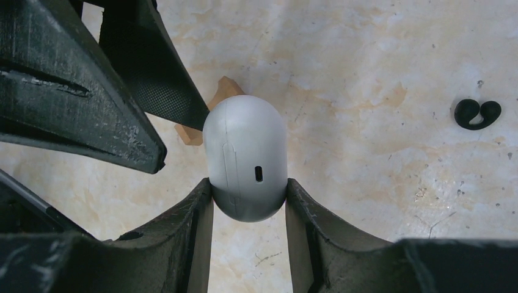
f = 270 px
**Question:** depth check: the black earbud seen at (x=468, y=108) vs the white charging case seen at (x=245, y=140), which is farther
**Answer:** black earbud

